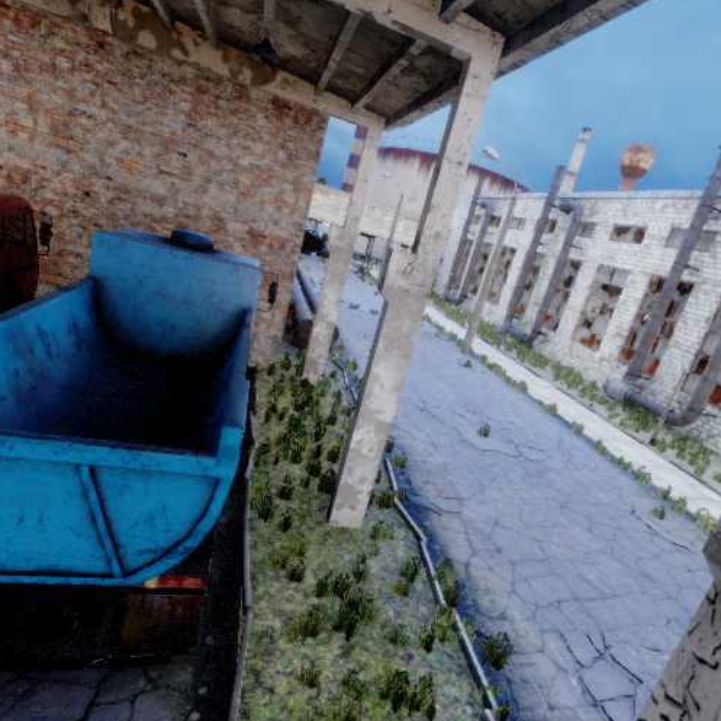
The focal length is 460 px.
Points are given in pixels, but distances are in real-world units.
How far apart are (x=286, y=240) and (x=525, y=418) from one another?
10.6 meters

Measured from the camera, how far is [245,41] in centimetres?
1112

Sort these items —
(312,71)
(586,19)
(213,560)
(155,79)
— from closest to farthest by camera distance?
(586,19) < (213,560) < (312,71) < (155,79)

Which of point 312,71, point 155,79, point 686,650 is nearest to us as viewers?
point 686,650

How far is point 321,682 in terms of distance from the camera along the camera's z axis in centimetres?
540

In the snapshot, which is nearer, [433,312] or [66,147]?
[66,147]

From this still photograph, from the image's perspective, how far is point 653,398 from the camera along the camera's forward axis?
2283 centimetres

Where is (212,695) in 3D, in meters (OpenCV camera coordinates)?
(-1.55, 3.57, 5.02)

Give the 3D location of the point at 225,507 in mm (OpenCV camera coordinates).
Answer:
(-2263, 2506, 8087)

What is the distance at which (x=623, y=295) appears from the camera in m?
26.1

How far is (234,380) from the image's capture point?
15.6 feet

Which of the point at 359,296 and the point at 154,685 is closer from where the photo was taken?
the point at 154,685

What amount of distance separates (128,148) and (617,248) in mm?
26196

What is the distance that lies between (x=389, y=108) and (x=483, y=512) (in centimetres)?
1011

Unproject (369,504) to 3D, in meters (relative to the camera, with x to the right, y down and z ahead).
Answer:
(0.20, 2.79, 8.95)

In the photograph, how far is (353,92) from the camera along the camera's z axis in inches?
463

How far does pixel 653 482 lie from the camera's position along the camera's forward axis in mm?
13997

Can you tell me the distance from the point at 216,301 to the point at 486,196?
42141mm

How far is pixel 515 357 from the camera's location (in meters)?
28.7

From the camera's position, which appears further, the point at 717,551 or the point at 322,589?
the point at 322,589

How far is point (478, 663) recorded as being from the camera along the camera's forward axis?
19.4 ft

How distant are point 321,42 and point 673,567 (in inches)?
517

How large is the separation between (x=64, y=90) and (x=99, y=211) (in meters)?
2.79
